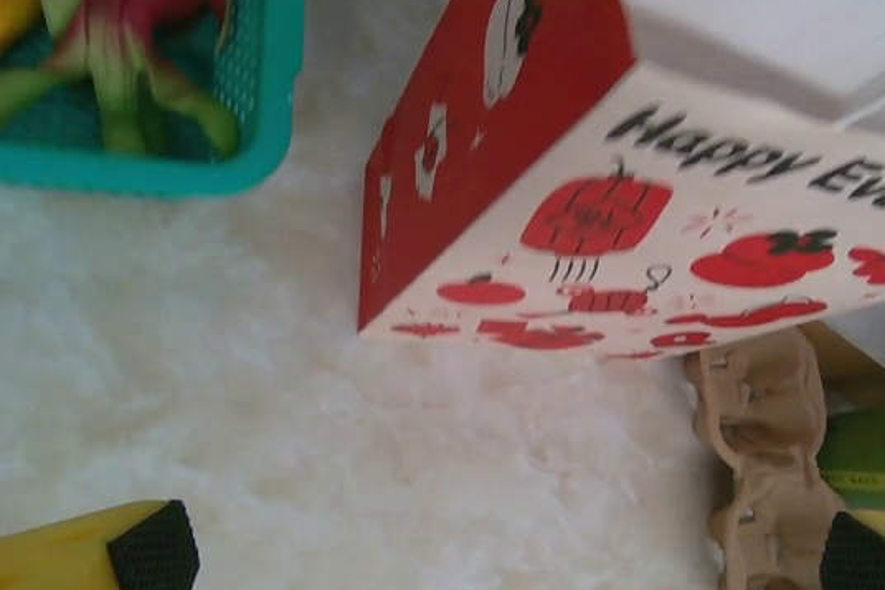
| remaining end effector advance to the cardboard napkin box at column 598, row 176 | 118 millimeters. |
| lateral correction for the cardboard napkin box at column 598, row 176 | Right. |
